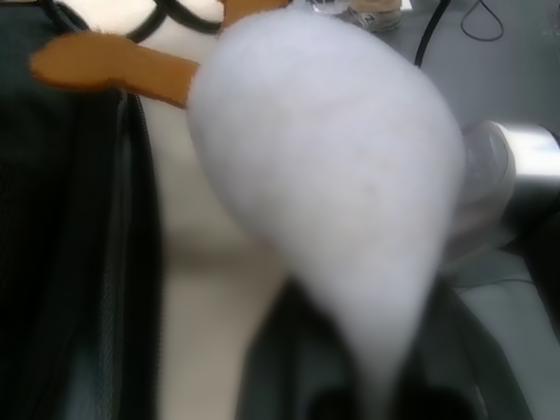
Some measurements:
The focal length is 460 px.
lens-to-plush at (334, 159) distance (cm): 6.2
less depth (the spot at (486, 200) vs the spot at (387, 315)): spot at (387, 315)
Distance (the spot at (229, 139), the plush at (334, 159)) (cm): 1.8
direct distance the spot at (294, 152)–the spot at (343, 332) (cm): 2.6
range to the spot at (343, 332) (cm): 6.2
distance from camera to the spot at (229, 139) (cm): 7.0
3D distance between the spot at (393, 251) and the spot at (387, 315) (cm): 0.9
